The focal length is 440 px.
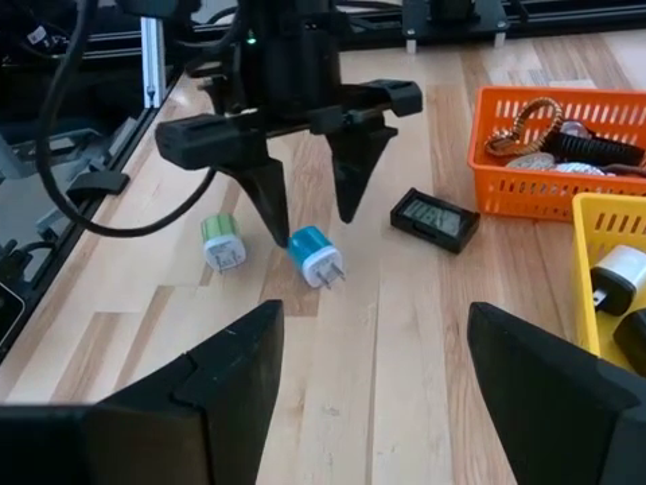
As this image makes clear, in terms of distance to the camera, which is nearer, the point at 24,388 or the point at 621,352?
the point at 621,352

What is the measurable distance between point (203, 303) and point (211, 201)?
0.381ft

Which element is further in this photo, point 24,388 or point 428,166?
point 428,166

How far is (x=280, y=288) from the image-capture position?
334 mm

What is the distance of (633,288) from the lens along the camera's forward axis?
0.260m

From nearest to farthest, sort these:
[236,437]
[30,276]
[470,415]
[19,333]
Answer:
[236,437] → [470,415] → [19,333] → [30,276]

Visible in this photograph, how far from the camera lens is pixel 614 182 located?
28.0 cm

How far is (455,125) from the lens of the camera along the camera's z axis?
43.8cm

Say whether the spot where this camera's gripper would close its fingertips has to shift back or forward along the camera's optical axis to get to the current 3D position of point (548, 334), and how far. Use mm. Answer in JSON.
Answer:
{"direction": "back", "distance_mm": 25}

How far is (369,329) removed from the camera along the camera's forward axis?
30.0cm

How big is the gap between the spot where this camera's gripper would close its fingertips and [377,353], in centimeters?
18.7

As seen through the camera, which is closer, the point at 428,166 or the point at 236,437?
the point at 236,437

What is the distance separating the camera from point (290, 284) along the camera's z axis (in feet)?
1.101

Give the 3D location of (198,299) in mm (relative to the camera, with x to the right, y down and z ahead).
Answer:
(-95, 44, 339)

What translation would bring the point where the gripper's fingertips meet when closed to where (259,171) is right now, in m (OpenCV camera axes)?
(-0.052, -0.061, 0.152)

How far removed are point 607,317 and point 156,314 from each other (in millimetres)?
316

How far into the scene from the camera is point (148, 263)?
37.1 centimetres

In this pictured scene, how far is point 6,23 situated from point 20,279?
1.527 ft

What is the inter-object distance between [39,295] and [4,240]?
162.7 cm

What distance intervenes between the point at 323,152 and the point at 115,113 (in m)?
0.992

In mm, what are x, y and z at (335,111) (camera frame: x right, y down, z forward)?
(8, -82, 273)

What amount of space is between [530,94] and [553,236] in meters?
0.125

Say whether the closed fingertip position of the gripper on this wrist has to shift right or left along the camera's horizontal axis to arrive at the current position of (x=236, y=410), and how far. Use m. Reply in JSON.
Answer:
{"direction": "left", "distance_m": 0.028}

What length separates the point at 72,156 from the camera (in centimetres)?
135.8

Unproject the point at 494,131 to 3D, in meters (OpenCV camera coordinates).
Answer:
(0.153, -0.099, 0.384)

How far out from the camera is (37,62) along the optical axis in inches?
25.52

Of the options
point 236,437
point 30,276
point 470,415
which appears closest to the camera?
point 236,437
